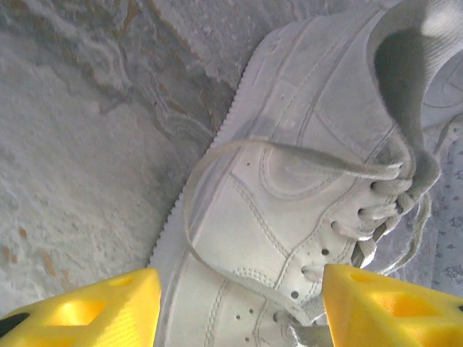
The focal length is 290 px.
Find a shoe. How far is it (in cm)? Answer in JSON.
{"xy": [315, 164], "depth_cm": 13.4}
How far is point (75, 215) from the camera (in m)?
0.132
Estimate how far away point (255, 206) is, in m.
0.143
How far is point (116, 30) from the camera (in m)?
0.141
